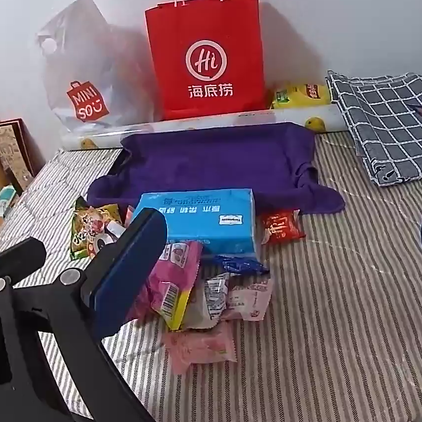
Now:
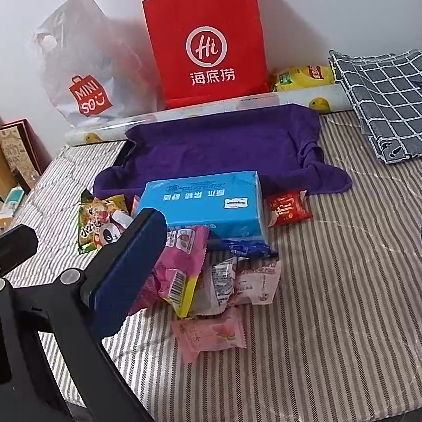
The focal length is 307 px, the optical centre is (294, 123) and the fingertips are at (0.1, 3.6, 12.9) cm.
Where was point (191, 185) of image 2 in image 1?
[187, 199]
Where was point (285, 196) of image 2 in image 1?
[278, 215]
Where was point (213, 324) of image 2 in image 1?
[204, 337]
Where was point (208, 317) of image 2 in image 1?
[199, 331]
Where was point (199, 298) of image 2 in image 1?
[191, 312]
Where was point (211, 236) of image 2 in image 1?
[205, 251]
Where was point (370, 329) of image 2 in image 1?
[359, 348]
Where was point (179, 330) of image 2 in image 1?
[171, 342]
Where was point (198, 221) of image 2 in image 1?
[192, 235]
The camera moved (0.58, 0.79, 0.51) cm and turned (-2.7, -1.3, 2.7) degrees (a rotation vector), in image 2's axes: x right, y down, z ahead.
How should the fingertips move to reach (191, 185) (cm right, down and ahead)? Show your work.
In image 1: (187, 199)
Lens distortion: too large to triangulate
Estimated depth ~ 35.6 cm
Right of the camera ~ -12.6 cm
Down from the camera ~ 7.6 cm
From the fingertips = (right, down, depth) - fingertips = (-12.6, 7.6, 35.6) - (0.1, 3.6, 12.9) = (-12.7, 4.0, 22.7) cm
Is that point where the fingertips would close? no
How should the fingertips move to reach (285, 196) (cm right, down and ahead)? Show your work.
In image 1: (278, 215)
Lens distortion: small
Corrected for the turn = (278, 215) rotated by (2.7, 1.3, -2.7) degrees = (289, 200)
Disparity in x = 289 - 285 = 4 px, too small to triangulate
Estimated depth ~ 38.5 cm
Right of the camera ~ -1.2 cm
Down from the camera ~ 9.4 cm
From the fingertips = (right, down, depth) - fingertips = (-1.2, 9.4, 38.5) - (0.1, 3.6, 12.9) = (-1.3, 5.8, 25.6) cm
Is that point where the fingertips would close? no
